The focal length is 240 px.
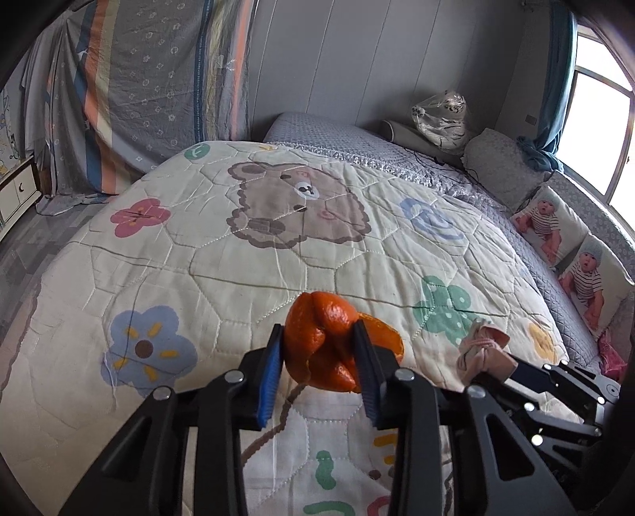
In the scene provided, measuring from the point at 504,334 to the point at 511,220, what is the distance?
4.284ft

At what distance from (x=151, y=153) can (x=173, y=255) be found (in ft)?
4.838

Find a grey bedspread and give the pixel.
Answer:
(337,139)

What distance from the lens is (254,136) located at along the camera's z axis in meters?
1.651

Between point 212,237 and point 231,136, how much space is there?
1294 millimetres

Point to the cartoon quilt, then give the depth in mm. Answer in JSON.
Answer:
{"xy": [246, 278], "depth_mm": 204}

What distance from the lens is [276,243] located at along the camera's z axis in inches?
9.64

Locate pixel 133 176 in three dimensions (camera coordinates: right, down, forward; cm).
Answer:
(-123.0, -62.2, 118.6)

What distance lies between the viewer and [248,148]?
1.403 feet

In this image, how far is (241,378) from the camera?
7.5 centimetres

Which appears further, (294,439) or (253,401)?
(294,439)

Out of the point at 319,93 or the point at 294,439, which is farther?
the point at 319,93

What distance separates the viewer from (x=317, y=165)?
0.420 m

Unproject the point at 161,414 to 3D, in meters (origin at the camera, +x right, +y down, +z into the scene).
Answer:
(-0.047, 0.044, 0.053)

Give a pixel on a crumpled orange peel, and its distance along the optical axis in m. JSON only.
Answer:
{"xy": [322, 341], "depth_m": 0.105}

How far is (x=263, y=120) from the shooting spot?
1.586 meters

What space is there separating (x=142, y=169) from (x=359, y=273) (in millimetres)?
1627

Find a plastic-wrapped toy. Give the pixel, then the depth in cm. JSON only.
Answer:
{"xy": [441, 115], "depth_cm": 138.5}

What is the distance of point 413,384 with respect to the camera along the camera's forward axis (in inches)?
2.78

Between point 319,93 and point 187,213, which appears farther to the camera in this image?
point 319,93

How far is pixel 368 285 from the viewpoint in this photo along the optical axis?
23.1 cm
